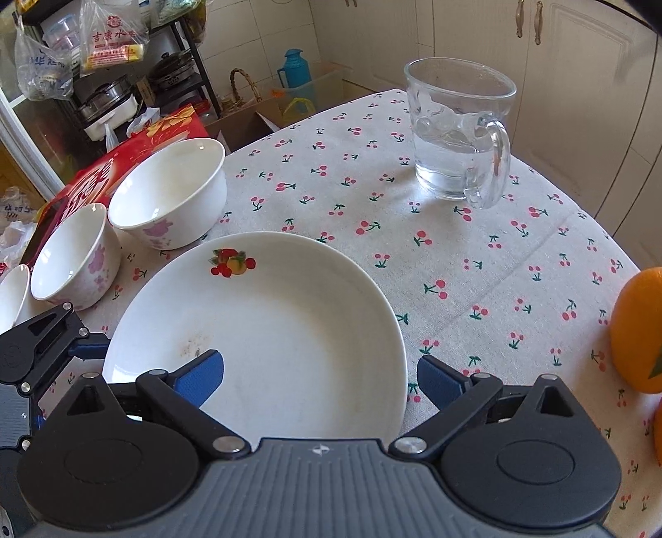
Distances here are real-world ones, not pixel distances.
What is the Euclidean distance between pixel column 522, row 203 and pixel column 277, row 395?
23.4 cm
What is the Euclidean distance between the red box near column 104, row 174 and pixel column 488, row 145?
58.9 cm
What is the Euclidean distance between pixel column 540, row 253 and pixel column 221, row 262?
22.6 cm
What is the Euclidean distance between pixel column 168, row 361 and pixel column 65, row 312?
9.1 cm
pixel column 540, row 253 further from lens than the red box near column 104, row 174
No
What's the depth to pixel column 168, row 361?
18.4 cm
